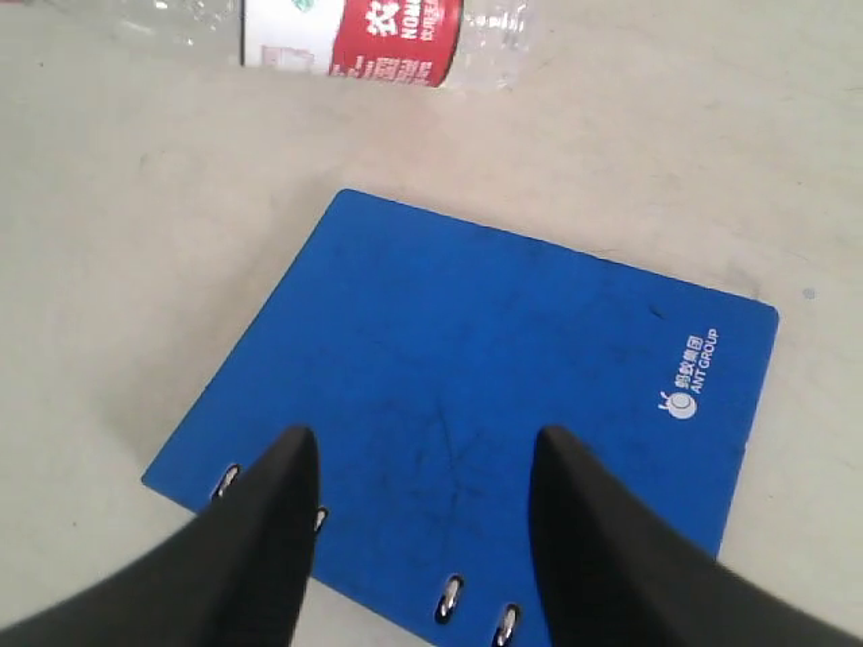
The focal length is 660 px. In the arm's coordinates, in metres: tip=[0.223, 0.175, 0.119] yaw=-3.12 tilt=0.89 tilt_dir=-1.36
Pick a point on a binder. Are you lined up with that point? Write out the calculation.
Binder: at (421, 336)
Going straight down, the gripper lands at: (493, 559)
Offset right in the image: about -0.025 m
Offset up in the image: about 0.084 m
Image right, in the arm's axes = (cos(yaw), sin(yaw)) = (cos(-3.12), sin(-3.12)) = (-1.000, -0.022)
Image up, in the arm's axes = (-sin(yaw), cos(yaw)) = (0.022, -1.000)
Move = offset right * image right + offset up * image up = -0.025 * (-1.000, -0.022) + 0.084 * (0.022, -1.000) = (0.027, -0.083) m
Target = tip + move = (0.223, 0.175) + (0.027, -0.083) = (0.250, 0.092) m
Distance to move = sqrt(0.027^2 + (-0.083)^2) = 0.087 m
Lined up (within 0.02 m)? 0.087 >= 0.02, so no
